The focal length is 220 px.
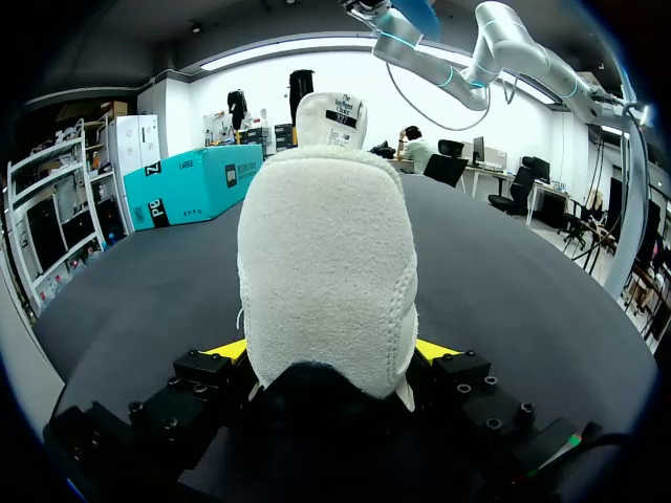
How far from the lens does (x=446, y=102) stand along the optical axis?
2436 millimetres

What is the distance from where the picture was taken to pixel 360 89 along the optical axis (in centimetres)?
246.2

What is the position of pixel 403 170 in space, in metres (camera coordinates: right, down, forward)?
(0.803, -0.998, 2.323)

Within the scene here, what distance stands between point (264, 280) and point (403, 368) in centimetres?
5.5

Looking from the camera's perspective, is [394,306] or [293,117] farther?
[293,117]

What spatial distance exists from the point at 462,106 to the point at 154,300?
3.972m

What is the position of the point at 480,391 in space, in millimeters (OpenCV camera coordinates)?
(49, 45, 51)

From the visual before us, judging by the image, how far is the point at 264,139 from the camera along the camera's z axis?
2.525m

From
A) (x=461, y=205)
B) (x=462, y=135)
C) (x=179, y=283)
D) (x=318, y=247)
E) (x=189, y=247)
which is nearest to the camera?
(x=318, y=247)

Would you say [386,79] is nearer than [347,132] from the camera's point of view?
No

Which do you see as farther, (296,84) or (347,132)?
(296,84)

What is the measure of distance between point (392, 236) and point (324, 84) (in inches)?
134.51

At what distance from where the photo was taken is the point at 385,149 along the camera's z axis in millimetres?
2490

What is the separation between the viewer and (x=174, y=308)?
17.2 centimetres

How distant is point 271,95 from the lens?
2.550 metres

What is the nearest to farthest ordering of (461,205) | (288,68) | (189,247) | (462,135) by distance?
(189,247)
(461,205)
(288,68)
(462,135)

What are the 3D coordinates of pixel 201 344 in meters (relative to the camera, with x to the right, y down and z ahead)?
(-0.100, 0.066, 0.138)

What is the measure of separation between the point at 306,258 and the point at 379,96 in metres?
3.398

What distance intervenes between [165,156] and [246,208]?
368.5 centimetres

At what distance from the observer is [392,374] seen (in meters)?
0.064

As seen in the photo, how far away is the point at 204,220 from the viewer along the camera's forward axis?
41.2 centimetres

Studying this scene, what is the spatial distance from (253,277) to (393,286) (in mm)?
41

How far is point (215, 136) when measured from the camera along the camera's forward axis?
2803mm
